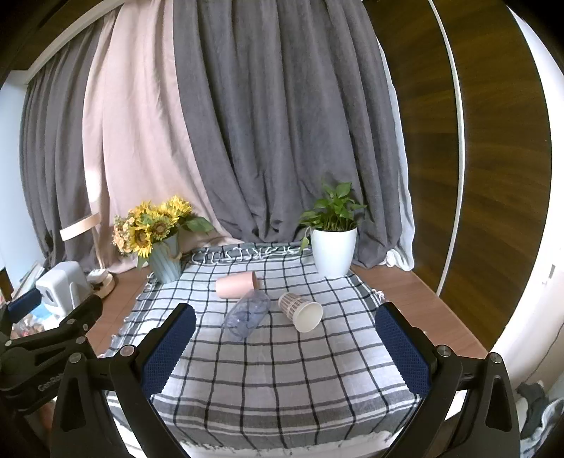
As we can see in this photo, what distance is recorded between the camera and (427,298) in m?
0.50

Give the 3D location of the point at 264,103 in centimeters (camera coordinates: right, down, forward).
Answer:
(-6.5, -43.7, 58.4)

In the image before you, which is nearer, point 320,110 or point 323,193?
point 320,110

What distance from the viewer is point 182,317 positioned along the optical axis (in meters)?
0.09

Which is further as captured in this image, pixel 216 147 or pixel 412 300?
pixel 216 147

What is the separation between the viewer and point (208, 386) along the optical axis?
1.048 feet

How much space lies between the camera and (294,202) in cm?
70.3

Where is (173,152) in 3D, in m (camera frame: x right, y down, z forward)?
(-0.375, -0.300, 0.616)

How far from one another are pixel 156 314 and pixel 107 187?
1.802ft

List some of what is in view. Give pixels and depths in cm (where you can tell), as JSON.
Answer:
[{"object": "sunflower vase", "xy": [165, 262], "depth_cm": 62.3}, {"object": "white plant pot", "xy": [333, 251], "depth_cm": 59.5}, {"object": "pink cup", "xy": [235, 284], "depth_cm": 54.8}, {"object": "checked cloth", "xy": [268, 373], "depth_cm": 35.3}, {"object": "clear plastic cup", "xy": [247, 313]}, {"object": "patterned paper cup", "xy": [301, 310], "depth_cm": 42.9}]

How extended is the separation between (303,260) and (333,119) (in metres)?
0.47

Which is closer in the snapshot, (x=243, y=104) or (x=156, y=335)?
(x=156, y=335)

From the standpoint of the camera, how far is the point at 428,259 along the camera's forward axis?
1.796 feet

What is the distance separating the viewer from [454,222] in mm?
424

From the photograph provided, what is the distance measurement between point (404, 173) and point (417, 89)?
0.28 meters

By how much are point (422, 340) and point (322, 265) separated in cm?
57.3

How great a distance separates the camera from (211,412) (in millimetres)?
268

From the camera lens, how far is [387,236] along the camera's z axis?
63.6 cm
